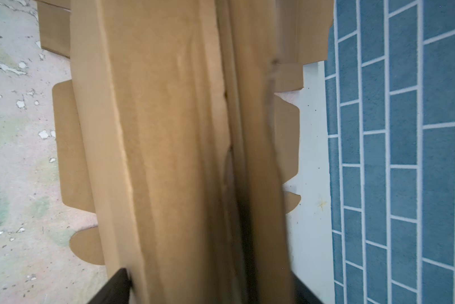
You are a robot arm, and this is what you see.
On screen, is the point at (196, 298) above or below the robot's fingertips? below
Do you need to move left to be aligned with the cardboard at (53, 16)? yes
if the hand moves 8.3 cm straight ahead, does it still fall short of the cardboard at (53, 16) yes
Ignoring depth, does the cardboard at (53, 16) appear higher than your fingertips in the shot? yes
